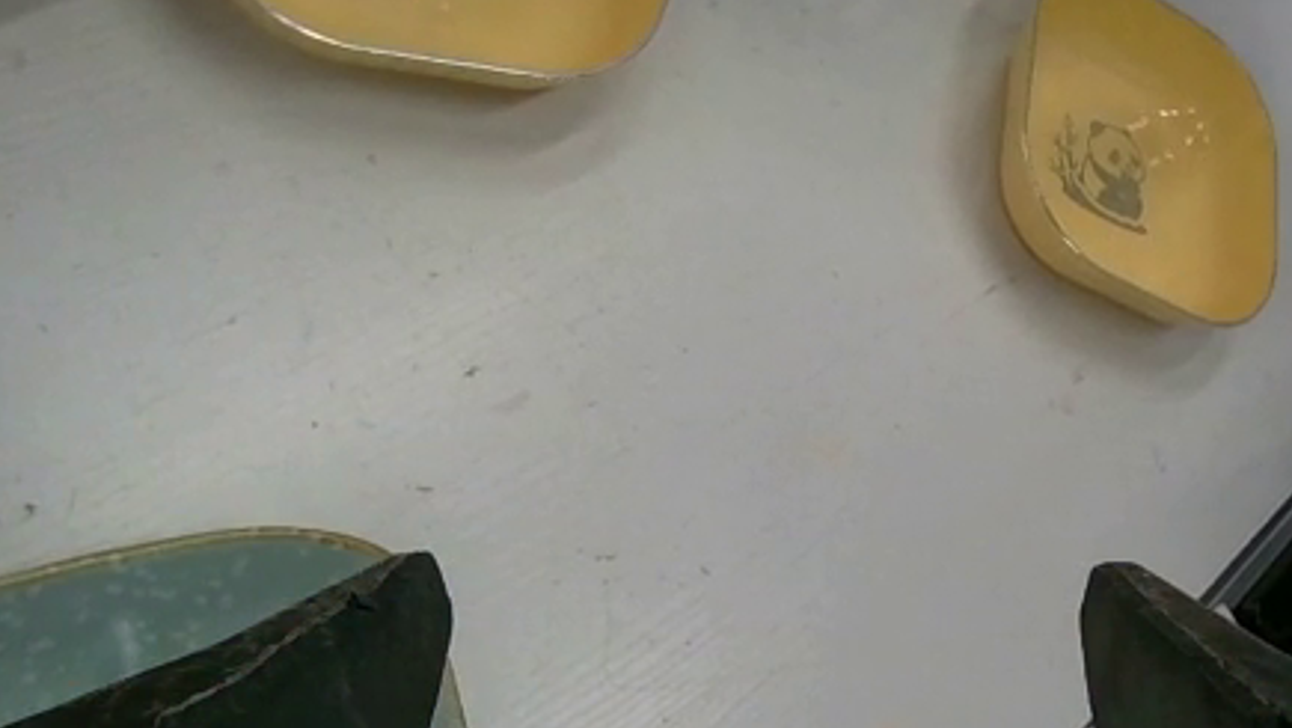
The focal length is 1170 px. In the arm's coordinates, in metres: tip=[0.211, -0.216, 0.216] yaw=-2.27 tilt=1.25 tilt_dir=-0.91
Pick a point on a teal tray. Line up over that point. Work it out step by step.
Teal tray: pixel (81, 625)
Going straight down, the gripper lands at: (386, 705)
Gap right in the picture: about -0.073 m
Gap up in the picture: about 0.013 m
Picture right, in the arm's axes = (cos(yaw), sin(yaw)) = (cos(-2.27), sin(-2.27)) = (-0.644, -0.765)
Picture up, in the arm's axes = (-sin(yaw), cos(yaw)) = (0.765, -0.644)
Move = gap right * picture right + gap up * picture up = -0.073 * (-0.644, -0.765) + 0.013 * (0.765, -0.644) = (0.057, 0.047) m
Target = tip + move = (0.211, -0.216) + (0.057, 0.047) = (0.268, -0.169) m
Length of the move = sqrt(0.057^2 + 0.047^2) = 0.074 m
Already lined up (within 0.02 m)? 0.074 >= 0.02, so no
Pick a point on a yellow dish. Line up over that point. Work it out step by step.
Yellow dish: pixel (1136, 147)
Going straight down, the gripper lands at: (386, 705)
Gap right in the picture: about 0.293 m
Gap up in the picture: about 0.259 m
Picture right, in the arm's axes = (cos(yaw), sin(yaw)) = (cos(-2.27), sin(-2.27)) = (-0.644, -0.765)
Picture up, in the arm's axes = (-sin(yaw), cos(yaw)) = (0.765, -0.644)
Move = gap right * picture right + gap up * picture up = 0.293 * (-0.644, -0.765) + 0.259 * (0.765, -0.644) = (0.009, -0.391) m
Target = tip + move = (0.211, -0.216) + (0.009, -0.391) = (0.220, -0.607) m
Length of the move = sqrt(0.009^2 + (-0.391)^2) = 0.391 m
Already lined up (within 0.02 m)? 0.391 >= 0.02, so no
